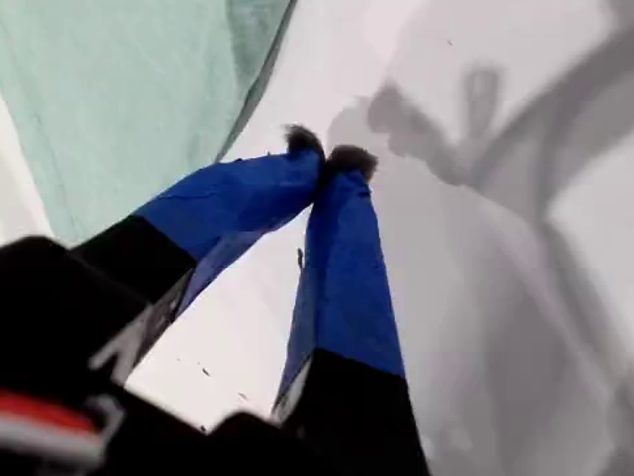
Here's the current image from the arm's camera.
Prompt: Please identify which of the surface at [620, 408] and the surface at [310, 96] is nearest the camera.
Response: The surface at [620, 408].

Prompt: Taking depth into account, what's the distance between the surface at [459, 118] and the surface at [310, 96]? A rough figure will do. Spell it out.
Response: Six centimetres.

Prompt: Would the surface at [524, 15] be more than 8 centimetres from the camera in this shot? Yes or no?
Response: Yes.

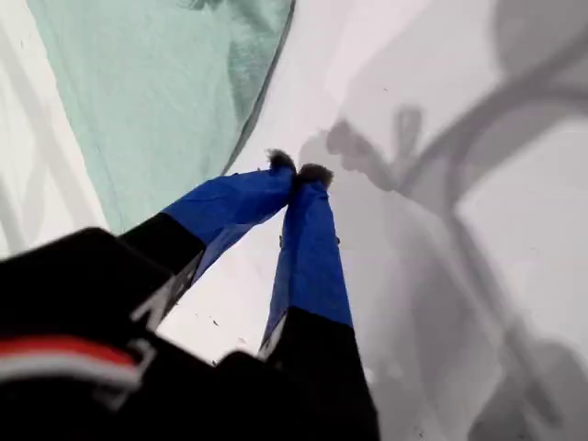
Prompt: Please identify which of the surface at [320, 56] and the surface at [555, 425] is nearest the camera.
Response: The surface at [555, 425].

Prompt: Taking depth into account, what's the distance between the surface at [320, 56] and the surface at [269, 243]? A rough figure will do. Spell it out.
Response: Ten centimetres.

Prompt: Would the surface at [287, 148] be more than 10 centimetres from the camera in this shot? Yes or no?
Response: Yes.

